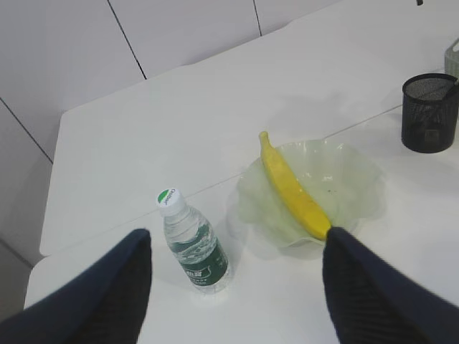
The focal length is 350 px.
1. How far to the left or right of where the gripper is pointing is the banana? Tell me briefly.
Close to 10.5 cm to the right.
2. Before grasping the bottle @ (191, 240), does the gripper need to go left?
yes
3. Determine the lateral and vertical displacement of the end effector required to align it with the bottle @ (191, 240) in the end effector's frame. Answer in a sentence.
The gripper should go 5.0 cm to the left and 17.0 cm down.
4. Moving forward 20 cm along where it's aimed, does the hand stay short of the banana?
yes
